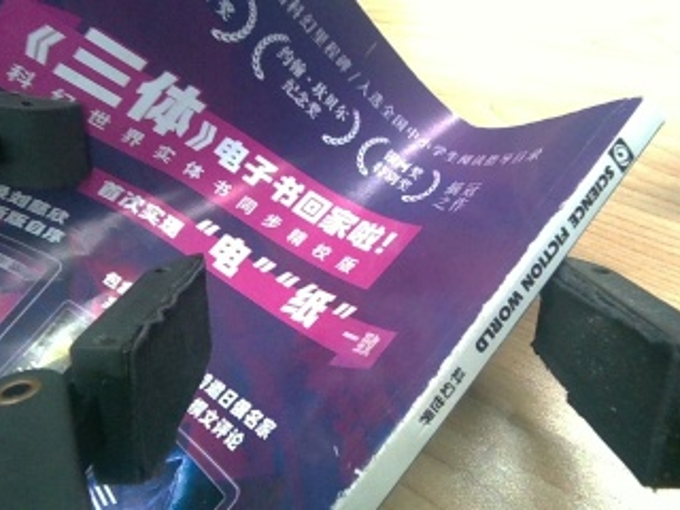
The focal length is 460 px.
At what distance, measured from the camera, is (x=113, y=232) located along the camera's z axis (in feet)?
0.459

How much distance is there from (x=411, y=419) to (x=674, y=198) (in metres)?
0.127

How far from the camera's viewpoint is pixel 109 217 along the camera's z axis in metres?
0.140

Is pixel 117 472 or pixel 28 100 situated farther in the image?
pixel 28 100

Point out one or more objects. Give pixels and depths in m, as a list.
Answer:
- purple cover (256, 192): 0.149 m

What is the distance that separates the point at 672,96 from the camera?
16.8 cm

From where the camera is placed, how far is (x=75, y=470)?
0.044 metres

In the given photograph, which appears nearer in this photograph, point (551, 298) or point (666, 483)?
point (666, 483)

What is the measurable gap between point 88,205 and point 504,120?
15.2cm

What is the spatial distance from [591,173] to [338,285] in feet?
0.224

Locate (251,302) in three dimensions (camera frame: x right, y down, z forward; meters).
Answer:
(-0.023, 0.013, 0.122)

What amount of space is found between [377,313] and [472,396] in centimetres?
4.6

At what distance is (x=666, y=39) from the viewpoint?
18.5cm

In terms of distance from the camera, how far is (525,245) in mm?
79

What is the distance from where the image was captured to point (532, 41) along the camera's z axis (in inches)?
8.05

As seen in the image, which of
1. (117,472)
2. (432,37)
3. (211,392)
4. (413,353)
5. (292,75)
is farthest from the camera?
(432,37)

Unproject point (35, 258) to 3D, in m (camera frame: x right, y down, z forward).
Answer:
(-0.091, 0.001, 0.135)

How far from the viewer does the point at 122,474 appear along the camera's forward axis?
61 mm
